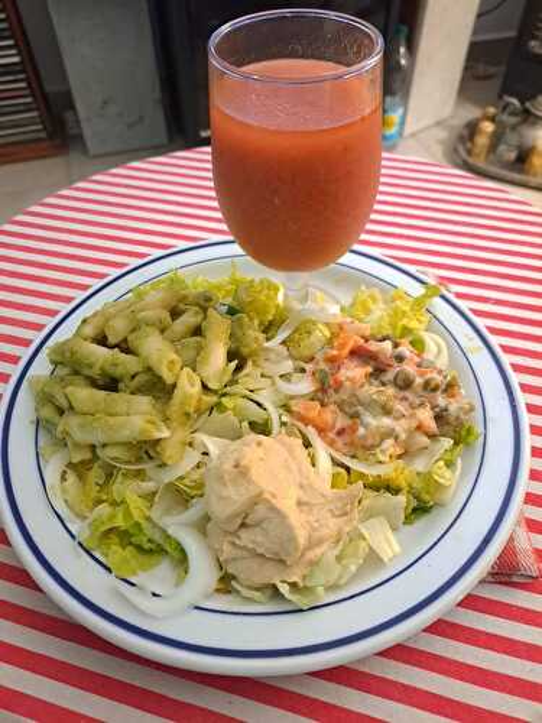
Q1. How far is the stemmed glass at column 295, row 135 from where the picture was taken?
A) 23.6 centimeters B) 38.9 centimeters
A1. B) 38.9 centimeters

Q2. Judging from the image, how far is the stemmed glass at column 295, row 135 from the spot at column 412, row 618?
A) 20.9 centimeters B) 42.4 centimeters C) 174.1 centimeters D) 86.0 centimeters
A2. A) 20.9 centimeters

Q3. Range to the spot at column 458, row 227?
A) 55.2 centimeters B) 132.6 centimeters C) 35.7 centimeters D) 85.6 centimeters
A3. A) 55.2 centimeters

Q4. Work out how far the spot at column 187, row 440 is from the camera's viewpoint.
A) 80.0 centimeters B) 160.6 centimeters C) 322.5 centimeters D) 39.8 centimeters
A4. D) 39.8 centimeters

